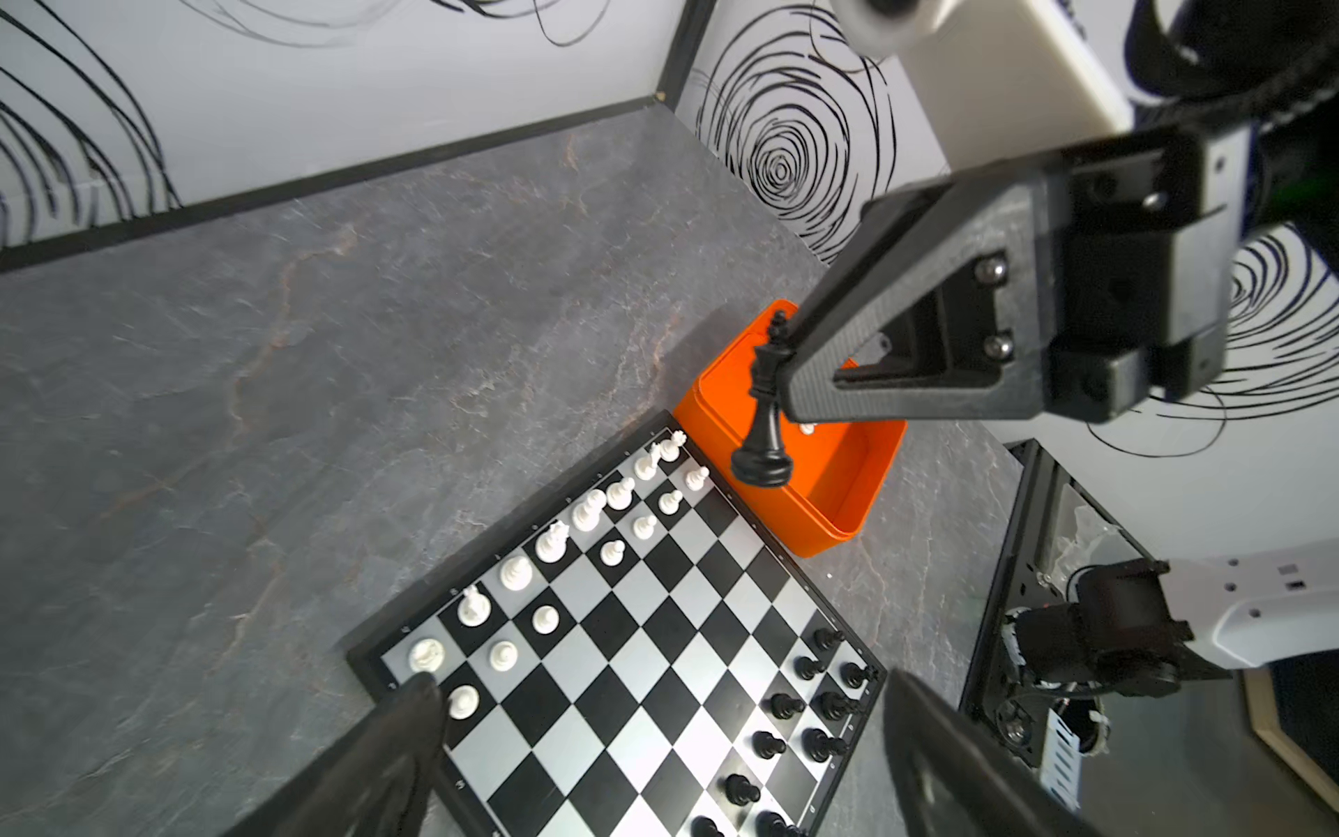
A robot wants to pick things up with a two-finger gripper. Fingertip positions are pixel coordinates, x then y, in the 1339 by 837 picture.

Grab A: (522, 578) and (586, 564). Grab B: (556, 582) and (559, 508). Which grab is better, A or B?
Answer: B

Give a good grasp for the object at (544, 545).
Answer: [[551, 582], [557, 508]]

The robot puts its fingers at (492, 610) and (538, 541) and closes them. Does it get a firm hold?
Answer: No

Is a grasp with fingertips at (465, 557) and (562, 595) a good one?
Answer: Yes

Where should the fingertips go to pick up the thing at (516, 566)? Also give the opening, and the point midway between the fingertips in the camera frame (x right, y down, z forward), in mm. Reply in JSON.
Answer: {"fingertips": [[485, 559], [544, 587]], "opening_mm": 42, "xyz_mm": [-100, 92, 313]}

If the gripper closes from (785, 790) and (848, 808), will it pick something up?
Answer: No

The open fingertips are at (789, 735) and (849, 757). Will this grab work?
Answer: Yes

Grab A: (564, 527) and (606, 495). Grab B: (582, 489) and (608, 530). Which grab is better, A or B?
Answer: B

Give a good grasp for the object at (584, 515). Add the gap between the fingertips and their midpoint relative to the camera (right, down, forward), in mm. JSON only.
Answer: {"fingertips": [[561, 504], [612, 521]], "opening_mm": 40, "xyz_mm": [-58, 60, 349]}

